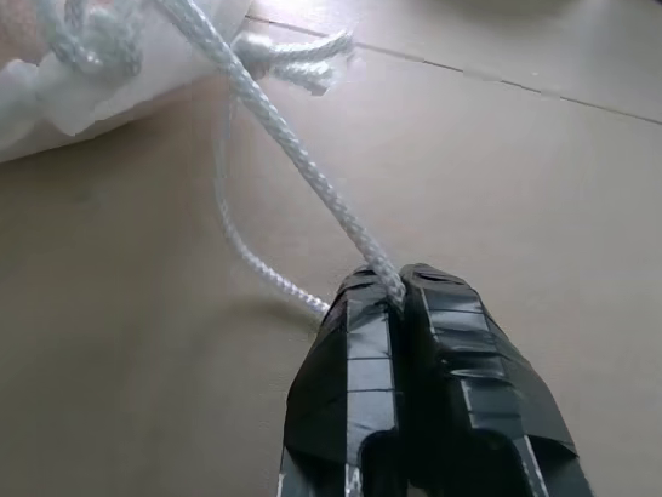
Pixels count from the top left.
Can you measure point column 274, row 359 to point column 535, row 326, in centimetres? About 6.2 cm
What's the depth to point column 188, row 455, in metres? About 0.087 m
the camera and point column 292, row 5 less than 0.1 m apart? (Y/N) N
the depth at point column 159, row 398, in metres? About 0.094 m
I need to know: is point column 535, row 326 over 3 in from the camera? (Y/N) Y
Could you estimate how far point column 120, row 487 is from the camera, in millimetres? About 81 mm
